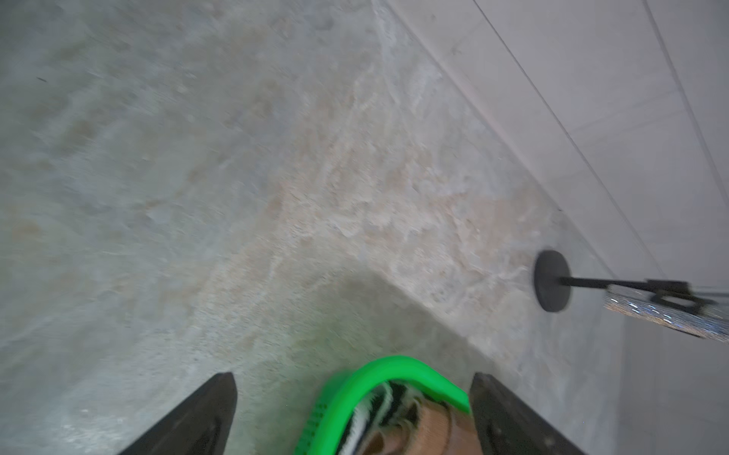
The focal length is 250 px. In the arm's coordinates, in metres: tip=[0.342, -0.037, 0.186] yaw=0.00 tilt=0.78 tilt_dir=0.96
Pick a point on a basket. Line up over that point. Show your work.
Basket: pixel (347, 386)
Spot straight below the gripper: (270, 313)
Error right in the image ≈ 0.053 m
Error up in the image ≈ -0.052 m
Image right, in the arm's axes = (cos(yaw), sin(yaw)) = (cos(0.00), sin(0.00)) = (1.000, 0.000)
Image up, in the arm's axes = (-sin(yaw), cos(yaw)) = (0.000, 1.000)
Move = error right × image right + error up × image up = 0.053 × (1.000, 0.000) + (-0.052) × (0.000, 1.000) = (0.053, -0.052) m
Target = tip + move = (0.342, -0.037) + (0.053, -0.052) = (0.395, -0.089) m
Length of the move = √(0.053² + (-0.052)²) = 0.074 m
Lined up already (within 0.02 m)? 0.074 ≥ 0.02, so no
